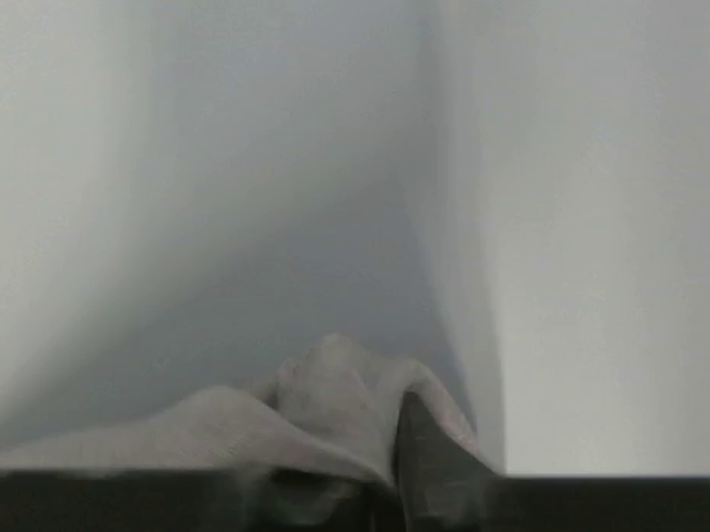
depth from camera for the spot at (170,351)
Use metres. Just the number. 0.257
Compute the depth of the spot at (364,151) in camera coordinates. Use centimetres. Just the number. 21.5
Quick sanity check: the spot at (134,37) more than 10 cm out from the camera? yes
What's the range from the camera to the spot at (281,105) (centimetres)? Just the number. 21.5
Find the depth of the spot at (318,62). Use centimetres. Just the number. 20.7
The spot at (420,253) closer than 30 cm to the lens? yes
